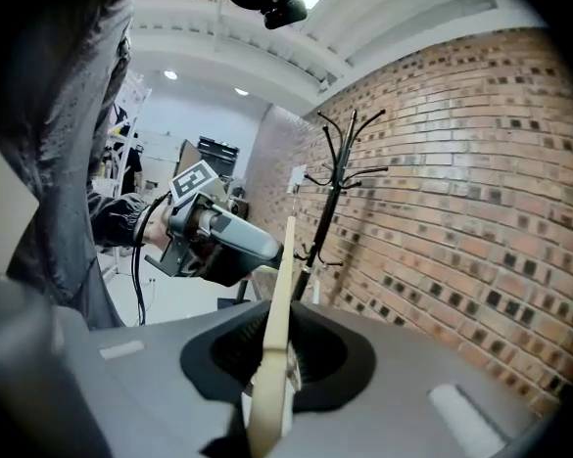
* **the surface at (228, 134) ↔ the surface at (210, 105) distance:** 1.21m
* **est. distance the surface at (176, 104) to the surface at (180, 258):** 6.06m
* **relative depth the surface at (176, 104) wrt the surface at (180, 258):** 3.06m
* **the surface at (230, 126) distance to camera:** 4.08m
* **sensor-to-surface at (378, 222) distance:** 0.65m
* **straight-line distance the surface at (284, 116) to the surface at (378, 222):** 2.94m
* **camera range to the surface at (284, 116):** 2.56m
